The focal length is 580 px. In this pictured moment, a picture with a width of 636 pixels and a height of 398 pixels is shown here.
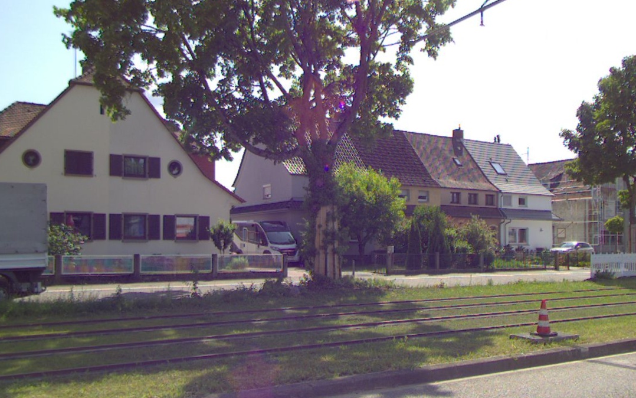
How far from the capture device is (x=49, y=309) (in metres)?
11.8

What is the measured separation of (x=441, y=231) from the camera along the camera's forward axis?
31.0 m

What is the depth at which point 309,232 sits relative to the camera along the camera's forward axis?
18.1 meters

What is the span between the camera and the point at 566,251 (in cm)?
3978

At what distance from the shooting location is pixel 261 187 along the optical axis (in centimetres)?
4110

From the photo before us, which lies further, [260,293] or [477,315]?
[260,293]

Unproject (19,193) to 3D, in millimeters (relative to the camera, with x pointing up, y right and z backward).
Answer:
(120, -6862, -13276)

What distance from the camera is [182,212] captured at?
29.7 metres

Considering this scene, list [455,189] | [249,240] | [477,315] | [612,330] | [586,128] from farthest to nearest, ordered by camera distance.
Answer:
1. [455,189]
2. [249,240]
3. [586,128]
4. [477,315]
5. [612,330]

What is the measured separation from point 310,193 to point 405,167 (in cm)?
2745

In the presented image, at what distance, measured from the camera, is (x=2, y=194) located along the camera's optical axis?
13083mm

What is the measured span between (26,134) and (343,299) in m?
18.7

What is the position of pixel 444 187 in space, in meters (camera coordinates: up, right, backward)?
(0.81, 9.70, -44.85)

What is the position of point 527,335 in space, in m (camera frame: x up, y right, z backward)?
(-1.90, 3.03, -8.38)

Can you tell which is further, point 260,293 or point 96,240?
point 96,240

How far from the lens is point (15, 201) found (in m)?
13.2

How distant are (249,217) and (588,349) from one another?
28798 millimetres

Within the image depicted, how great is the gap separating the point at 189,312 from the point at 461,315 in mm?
5597

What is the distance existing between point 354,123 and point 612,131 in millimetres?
13311

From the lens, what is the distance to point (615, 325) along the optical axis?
385 inches

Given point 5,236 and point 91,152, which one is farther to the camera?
point 91,152

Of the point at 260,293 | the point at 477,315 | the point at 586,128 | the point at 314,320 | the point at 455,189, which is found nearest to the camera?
the point at 314,320

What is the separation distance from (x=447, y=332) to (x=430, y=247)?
71.8 feet
